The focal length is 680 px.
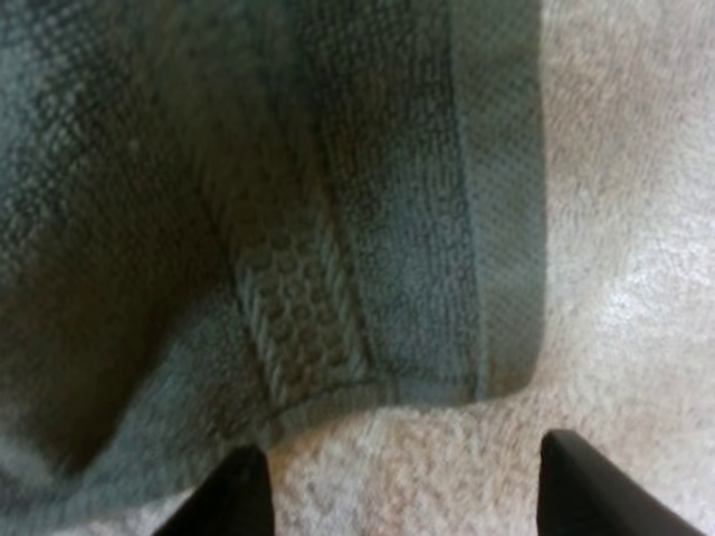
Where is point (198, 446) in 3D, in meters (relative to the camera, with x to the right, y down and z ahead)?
(-0.040, 0.038, 0.155)

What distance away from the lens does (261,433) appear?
6.37 inches

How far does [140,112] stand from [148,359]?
53 mm

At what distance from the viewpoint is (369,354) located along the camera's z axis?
0.161m

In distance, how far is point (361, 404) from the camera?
0.537 feet

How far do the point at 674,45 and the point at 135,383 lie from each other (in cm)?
14.3

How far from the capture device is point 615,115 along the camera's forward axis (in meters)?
0.158

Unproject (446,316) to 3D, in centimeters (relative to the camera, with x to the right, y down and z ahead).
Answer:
(1.7, 0.9, 15.7)

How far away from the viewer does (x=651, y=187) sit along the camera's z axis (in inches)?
6.35

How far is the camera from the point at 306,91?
0.449ft

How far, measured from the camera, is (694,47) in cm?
15.7

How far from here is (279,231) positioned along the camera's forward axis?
14.9cm

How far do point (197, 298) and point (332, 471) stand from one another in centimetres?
5.4

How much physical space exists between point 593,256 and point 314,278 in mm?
67

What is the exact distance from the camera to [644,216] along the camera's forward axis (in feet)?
0.532

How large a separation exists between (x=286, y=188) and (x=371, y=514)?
0.264 ft

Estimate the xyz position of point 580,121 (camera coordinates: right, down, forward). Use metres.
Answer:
(0.048, -0.036, 0.158)

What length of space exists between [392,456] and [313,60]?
0.300 ft
